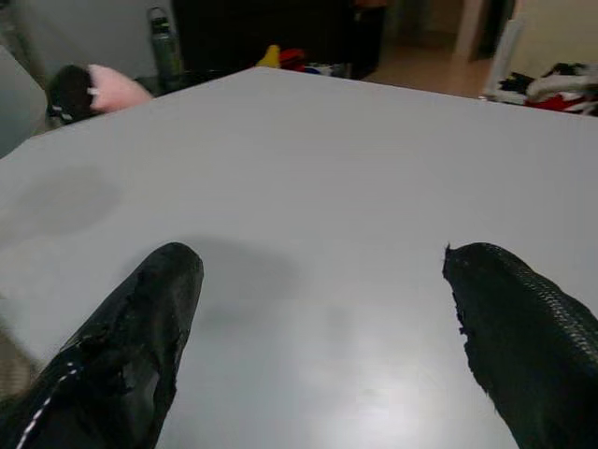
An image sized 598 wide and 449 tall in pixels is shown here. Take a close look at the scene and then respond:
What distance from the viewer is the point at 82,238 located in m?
0.33

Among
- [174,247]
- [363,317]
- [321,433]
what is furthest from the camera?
[363,317]

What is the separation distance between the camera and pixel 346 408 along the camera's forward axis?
0.633 ft

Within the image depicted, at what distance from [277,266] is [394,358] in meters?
0.11

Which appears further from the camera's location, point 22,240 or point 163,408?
point 22,240

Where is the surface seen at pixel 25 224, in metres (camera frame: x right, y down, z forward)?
(-0.255, 0.004, 0.351)

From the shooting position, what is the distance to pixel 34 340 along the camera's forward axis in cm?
23.9

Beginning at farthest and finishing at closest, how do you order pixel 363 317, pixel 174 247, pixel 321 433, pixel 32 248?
pixel 32 248
pixel 363 317
pixel 321 433
pixel 174 247

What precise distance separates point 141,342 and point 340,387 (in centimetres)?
16.0

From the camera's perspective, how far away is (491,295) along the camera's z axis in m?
0.08

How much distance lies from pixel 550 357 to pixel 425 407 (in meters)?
0.15

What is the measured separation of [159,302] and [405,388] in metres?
0.17

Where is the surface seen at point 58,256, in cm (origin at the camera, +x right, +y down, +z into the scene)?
(-19.8, 3.0, 30.9)

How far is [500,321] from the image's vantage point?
77mm

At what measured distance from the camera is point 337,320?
24.0cm

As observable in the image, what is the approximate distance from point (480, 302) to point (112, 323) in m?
0.07

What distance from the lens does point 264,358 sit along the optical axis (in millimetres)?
218

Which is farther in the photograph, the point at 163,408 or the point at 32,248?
the point at 32,248

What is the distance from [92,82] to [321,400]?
958 millimetres

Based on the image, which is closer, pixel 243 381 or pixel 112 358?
pixel 112 358

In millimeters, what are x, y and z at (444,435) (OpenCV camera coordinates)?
(68, 101, 179)

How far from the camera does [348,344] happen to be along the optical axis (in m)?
0.23

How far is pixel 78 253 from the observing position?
0.31 metres
